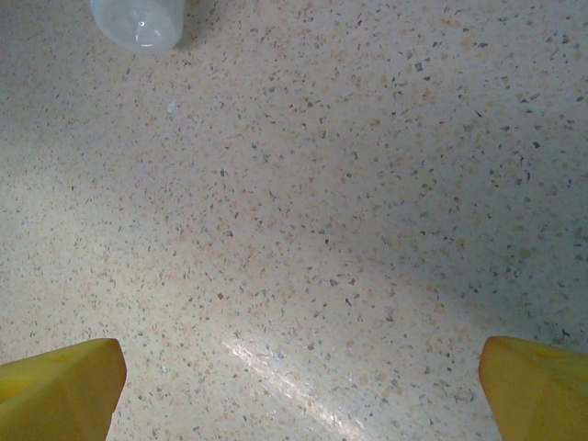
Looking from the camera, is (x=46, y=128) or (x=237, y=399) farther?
(x=46, y=128)

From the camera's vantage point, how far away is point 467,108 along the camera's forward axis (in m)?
0.161

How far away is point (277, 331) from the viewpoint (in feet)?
0.623

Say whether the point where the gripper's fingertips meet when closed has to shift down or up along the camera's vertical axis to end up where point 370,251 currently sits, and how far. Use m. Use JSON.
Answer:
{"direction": "up", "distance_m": 0.022}

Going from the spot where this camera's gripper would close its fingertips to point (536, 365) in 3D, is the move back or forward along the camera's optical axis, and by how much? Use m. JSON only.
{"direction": "back", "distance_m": 0.020}

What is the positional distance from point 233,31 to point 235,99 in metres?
0.049

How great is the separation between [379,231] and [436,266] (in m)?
0.030

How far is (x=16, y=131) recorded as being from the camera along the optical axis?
0.348m

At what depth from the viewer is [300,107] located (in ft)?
0.661

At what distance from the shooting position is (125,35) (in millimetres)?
222

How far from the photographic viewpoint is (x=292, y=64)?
208 mm

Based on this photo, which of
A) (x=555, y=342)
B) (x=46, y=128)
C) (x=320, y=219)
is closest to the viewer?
(x=555, y=342)

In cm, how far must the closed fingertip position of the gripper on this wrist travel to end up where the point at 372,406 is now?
9.1

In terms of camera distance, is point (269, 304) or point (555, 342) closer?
point (555, 342)

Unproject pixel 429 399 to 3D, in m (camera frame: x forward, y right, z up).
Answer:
(0.152, 0.057, -0.075)

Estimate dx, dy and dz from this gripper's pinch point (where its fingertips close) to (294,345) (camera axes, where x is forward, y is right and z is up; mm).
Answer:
(91, -2, -28)

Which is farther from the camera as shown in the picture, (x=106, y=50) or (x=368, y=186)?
(x=106, y=50)

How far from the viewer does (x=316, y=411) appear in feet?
0.572

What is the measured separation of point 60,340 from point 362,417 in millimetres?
238

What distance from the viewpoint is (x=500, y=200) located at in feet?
0.493

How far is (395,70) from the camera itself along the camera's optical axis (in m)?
0.179

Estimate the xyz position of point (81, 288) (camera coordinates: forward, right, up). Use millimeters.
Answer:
(269, -162, -49)

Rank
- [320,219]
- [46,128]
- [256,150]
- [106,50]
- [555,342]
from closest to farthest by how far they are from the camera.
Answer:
[555,342], [320,219], [256,150], [106,50], [46,128]

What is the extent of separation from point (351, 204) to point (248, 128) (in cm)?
8.2

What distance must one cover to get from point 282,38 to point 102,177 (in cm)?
17.2

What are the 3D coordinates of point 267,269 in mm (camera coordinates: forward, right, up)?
(197, -15, -25)

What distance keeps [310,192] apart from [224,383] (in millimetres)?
117
